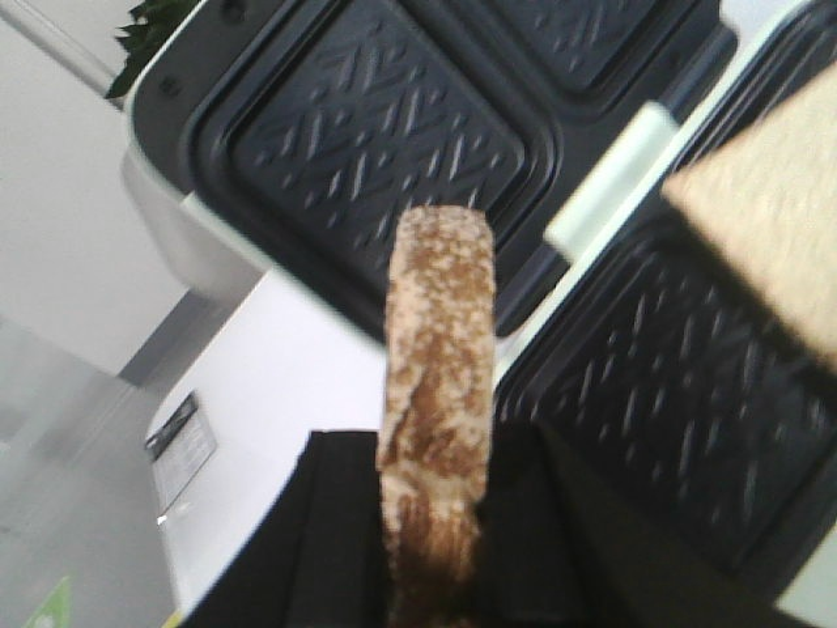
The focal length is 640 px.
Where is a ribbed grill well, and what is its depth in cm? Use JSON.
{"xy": [654, 380], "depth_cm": 24.0}
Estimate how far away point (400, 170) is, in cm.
27.3
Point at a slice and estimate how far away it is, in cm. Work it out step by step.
Location: (438, 394)
Edges: (384, 414), (492, 420)
Span in pixels = √((492 − 384)² + (420 − 414)²) = 108 px
Actual span ≈ 1.6 cm
Depth = focal length × actual span / span in pixels = 640 × 1.6 / 108 = 9.5 cm
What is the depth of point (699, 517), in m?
0.199
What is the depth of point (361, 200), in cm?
27.0
